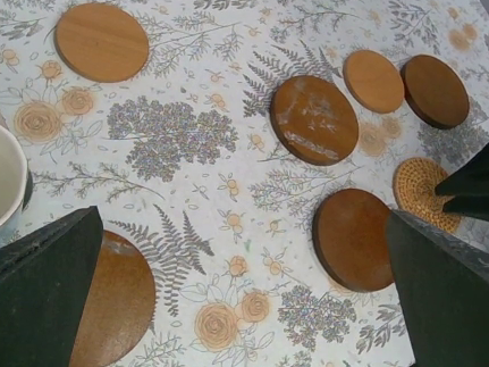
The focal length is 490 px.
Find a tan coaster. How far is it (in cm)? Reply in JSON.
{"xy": [100, 36], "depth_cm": 48.1}
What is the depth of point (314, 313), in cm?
46.6
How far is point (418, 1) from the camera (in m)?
0.737
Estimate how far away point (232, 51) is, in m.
0.551
